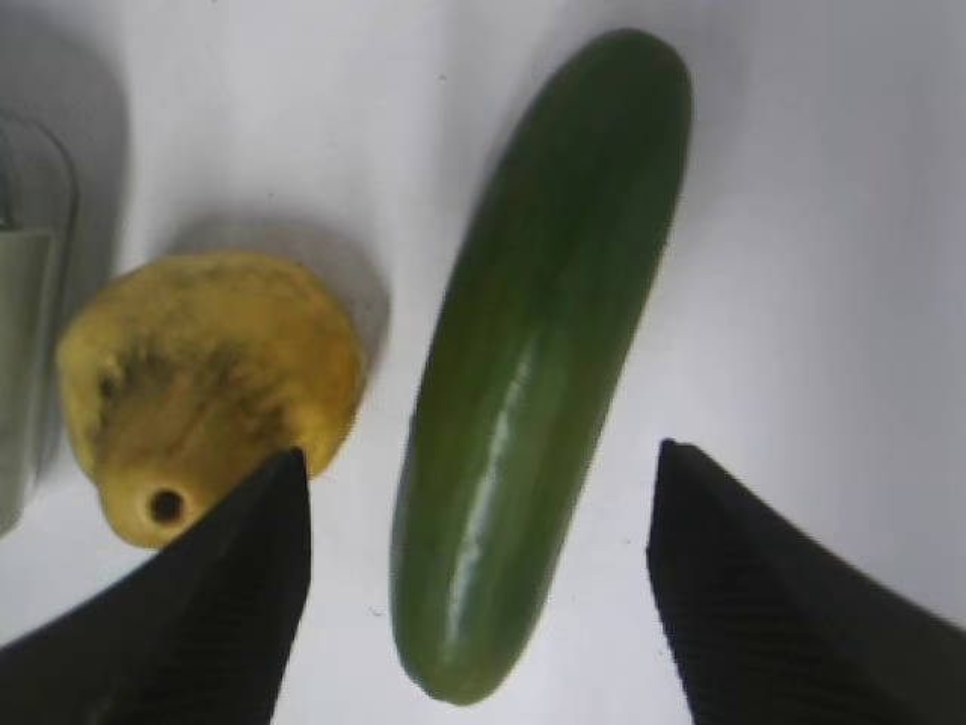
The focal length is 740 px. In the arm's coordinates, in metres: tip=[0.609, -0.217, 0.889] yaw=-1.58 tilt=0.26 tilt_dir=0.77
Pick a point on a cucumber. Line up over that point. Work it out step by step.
Cucumber: at (544, 348)
Going straight down, the gripper lands at: (518, 387)
Gap right in the picture ≈ 0.005 m
Gap up in the picture ≈ 0.009 m
Picture right, in the arm's axes = (cos(yaw), sin(yaw)) = (cos(-1.58), sin(-1.58)) = (-0.009, -1.000)
Picture up, in the arm's axes = (-sin(yaw), cos(yaw)) = (1.000, -0.009)
Move = gap right × picture right + gap up × picture up = 0.005 × (-0.009, -1.000) + 0.009 × (1.000, -0.009) = (0.009, -0.005) m
Target = tip + move = (0.609, -0.217) + (0.009, -0.005) = (0.618, -0.222) m
Distance to move = √(0.009² + (-0.005)²) = 0.010 m
Already lined up (within 0.02 m)? 0.010 < 0.02, so yes
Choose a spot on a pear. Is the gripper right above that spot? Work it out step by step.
Pear: at (213, 385)
Going straight down, the gripper lands at: (518, 387)
Gap right in the picture ≈ -0.064 m
Gap up in the picture ≈ 0.004 m
Picture right, in the arm's axes = (cos(yaw), sin(yaw)) = (cos(-1.58), sin(-1.58)) = (-0.009, -1.000)
Picture up, in the arm's axes = (-sin(yaw), cos(yaw)) = (1.000, -0.009)
Move = gap right × picture right + gap up × picture up = -0.064 × (-0.009, -1.000) + 0.004 × (1.000, -0.009) = (0.005, 0.064) m
Target = tip + move = (0.609, -0.217) + (0.005, 0.064) = (0.614, -0.153) m
Distance to move = √(0.005² + 0.064²) = 0.064 m
Lined up (within 0.02 m)? 0.064 ≥ 0.02, so no
